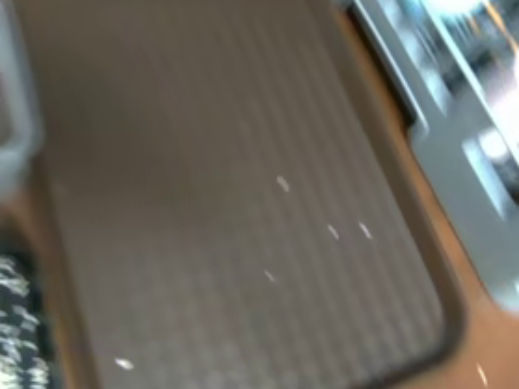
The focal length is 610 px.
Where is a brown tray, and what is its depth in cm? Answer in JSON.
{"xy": [261, 276], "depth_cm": 46.2}
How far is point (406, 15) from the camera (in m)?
0.534
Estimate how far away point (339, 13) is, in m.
0.595
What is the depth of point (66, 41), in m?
0.506
